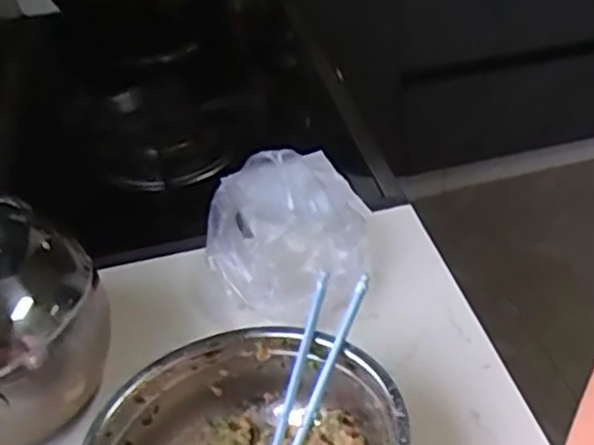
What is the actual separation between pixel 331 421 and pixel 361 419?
0.99 inches

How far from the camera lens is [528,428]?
22.58 inches

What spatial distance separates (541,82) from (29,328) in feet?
6.104

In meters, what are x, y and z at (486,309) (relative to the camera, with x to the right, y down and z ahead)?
(0.543, 0.251, 2.004)

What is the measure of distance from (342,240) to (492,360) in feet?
0.679

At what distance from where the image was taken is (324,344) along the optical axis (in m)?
0.579

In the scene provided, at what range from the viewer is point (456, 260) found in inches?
83.05

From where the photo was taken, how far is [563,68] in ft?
6.857

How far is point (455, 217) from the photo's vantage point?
2.230m

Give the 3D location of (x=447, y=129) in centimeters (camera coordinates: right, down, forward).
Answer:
(46.5, -27.6, 222.0)

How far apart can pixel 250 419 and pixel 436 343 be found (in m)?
0.187

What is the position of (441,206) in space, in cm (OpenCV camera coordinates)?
(45.7, -4.6, 224.9)

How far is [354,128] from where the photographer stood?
217.3 cm

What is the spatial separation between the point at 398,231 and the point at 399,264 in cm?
6.9

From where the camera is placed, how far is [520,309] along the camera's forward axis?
6.526 feet

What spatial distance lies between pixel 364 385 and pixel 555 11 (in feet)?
5.022

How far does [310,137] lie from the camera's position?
221.7cm

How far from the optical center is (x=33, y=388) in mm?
605
